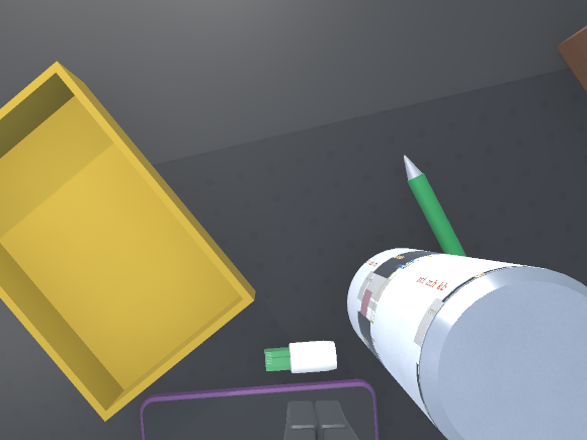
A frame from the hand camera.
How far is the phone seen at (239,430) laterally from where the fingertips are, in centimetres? That's 3.2cm to the left.
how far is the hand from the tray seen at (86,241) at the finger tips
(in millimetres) 184mm from the fingertips.
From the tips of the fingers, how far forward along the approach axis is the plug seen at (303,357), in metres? Around 0.117m to go.
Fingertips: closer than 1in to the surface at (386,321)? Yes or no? No
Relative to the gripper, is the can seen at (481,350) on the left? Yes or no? No
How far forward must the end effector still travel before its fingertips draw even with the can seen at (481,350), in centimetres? Approx. 1.1cm.
